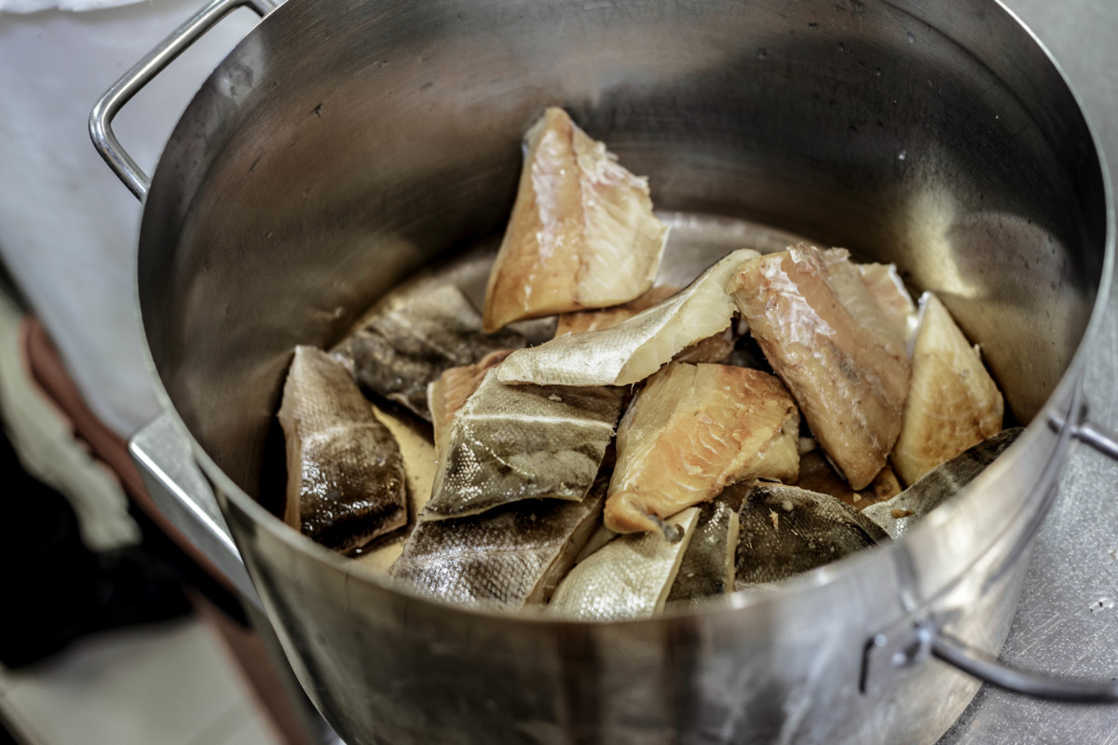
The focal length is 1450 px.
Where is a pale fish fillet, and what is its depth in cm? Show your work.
Pixel: (633, 337)
Edge pixels: (503, 382), (758, 255)
Apparent span = sqrt((758 - 503)^2 + (382 - 255)^2) = 285 px
Physical span: about 12.2 cm
Depth = focal length * physical span / apparent span = 1450 * 12.2 / 285 = 62.1 cm
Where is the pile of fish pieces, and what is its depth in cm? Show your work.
Pixel: (637, 410)
Edge pixels: (285, 426), (995, 393)
Apparent span = sqrt((995 - 285)^2 + (426 - 393)^2) = 711 px
Physical span: about 30.8 cm
Depth = focal length * physical span / apparent span = 1450 * 30.8 / 711 = 62.8 cm
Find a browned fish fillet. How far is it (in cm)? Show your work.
Pixel: (828, 353)
Edge pixels: (777, 252), (884, 463)
Apparent span = sqrt((884 - 777)^2 + (463 - 252)^2) = 237 px
Physical span: about 10.3 cm
Depth = focal length * physical span / apparent span = 1450 * 10.3 / 237 = 63.0 cm
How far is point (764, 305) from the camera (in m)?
0.622
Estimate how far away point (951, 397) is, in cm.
65.2
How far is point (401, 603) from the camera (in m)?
0.461
